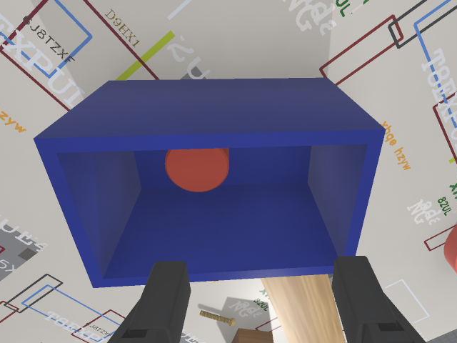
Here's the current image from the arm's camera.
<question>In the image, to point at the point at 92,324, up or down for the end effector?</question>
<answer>Down.</answer>
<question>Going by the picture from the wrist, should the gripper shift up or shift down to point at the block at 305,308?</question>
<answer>Down.</answer>
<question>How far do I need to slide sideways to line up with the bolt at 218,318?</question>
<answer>Left by 3.7cm.</answer>
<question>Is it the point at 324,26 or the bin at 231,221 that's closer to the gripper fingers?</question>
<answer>The bin at 231,221.</answer>
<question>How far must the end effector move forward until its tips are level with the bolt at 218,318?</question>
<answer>About 13.2cm.</answer>
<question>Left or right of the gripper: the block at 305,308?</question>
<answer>Right.</answer>
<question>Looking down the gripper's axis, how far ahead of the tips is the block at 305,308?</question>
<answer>About 9.2cm.</answer>
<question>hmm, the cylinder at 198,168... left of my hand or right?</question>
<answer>Left.</answer>
